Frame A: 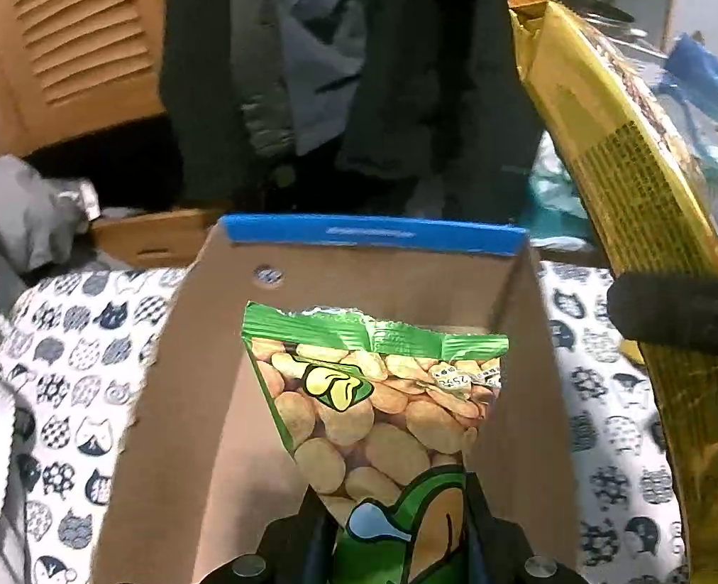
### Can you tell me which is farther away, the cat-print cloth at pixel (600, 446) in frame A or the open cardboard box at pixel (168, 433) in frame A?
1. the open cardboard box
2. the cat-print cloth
2. the cat-print cloth

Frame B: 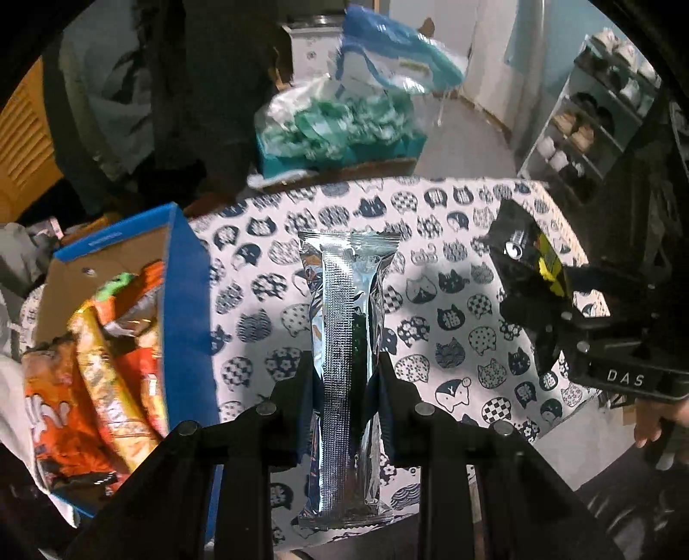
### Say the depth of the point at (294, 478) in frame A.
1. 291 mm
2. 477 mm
1. 291 mm

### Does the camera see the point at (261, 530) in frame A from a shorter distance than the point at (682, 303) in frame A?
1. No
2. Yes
1. No

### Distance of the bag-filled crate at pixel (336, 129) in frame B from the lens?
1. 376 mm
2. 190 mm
1. 376 mm

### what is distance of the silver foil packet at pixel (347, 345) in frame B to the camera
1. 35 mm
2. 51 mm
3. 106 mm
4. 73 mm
3. 106 mm

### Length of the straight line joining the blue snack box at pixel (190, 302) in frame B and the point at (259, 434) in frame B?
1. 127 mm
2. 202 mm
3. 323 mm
2. 202 mm

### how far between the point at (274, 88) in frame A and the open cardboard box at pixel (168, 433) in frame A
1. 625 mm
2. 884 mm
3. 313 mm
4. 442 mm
4. 442 mm

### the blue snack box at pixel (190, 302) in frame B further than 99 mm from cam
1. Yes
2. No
1. Yes

